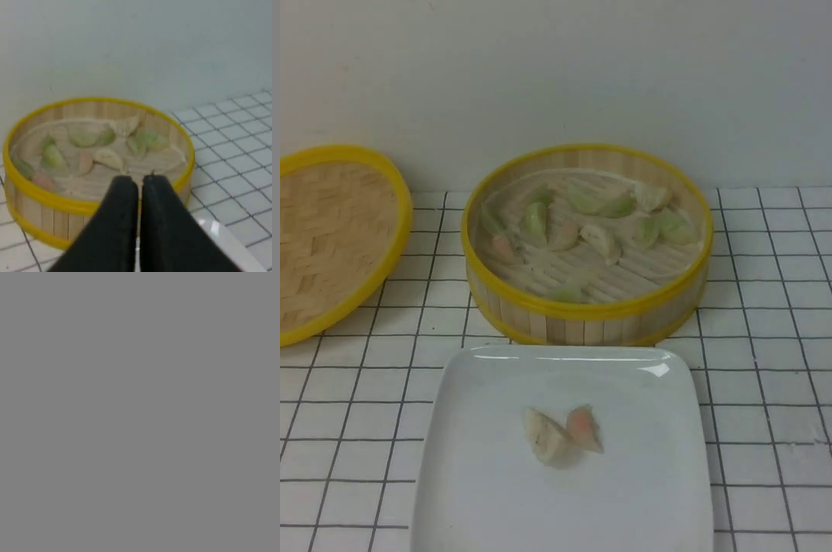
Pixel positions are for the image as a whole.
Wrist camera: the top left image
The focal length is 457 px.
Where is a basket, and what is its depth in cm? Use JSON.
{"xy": [44, 218], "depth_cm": 54.4}
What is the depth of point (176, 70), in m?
0.82
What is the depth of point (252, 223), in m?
0.62
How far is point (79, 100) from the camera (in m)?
0.73
